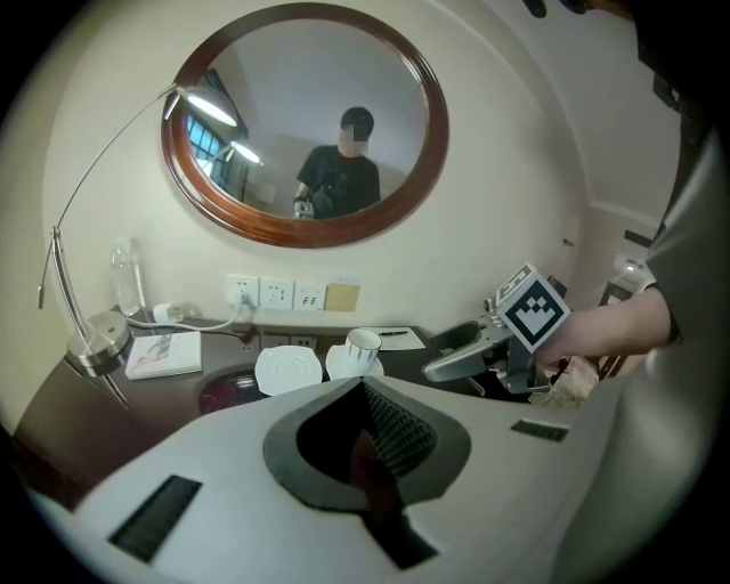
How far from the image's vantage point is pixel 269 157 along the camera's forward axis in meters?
0.313

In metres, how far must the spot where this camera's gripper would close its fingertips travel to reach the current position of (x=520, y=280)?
0.193

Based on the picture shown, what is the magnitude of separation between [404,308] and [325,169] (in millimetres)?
524

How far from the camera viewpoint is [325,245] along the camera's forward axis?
43.5 cm

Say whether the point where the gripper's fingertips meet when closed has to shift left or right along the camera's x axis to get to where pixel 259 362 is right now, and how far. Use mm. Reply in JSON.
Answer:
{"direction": "left", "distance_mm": 233}

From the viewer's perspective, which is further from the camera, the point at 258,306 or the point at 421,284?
the point at 421,284

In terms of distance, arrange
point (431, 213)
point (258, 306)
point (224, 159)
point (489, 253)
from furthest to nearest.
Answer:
point (489, 253)
point (431, 213)
point (258, 306)
point (224, 159)

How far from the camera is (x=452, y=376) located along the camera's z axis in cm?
18.5

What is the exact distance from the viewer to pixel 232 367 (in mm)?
302

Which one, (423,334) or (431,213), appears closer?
(431,213)

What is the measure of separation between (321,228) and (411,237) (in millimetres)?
289

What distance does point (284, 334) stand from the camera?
46.1 centimetres

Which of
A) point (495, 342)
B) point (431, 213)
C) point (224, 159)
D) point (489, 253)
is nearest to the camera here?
point (495, 342)

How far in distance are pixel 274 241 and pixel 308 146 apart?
0.807 ft

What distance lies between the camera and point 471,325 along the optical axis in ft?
0.806

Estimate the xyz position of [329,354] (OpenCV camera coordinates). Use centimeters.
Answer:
(-8.4, 16.7, 41.8)

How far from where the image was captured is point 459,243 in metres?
0.610

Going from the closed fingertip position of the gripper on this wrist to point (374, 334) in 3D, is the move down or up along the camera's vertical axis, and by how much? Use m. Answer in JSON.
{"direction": "down", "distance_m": 0.055}

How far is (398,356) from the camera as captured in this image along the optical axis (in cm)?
49.0

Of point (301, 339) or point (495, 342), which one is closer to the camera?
point (495, 342)

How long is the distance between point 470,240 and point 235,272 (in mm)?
829

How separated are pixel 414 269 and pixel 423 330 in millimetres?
308

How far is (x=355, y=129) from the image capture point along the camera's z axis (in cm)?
34.4

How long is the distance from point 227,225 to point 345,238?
0.961 ft

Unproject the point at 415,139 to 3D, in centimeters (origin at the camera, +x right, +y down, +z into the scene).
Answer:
(15.9, -44.2, 40.1)

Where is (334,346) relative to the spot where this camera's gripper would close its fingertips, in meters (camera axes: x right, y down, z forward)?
(-0.082, 0.102, 0.338)

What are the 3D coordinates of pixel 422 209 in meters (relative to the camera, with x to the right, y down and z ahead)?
(0.195, -0.256, 0.506)
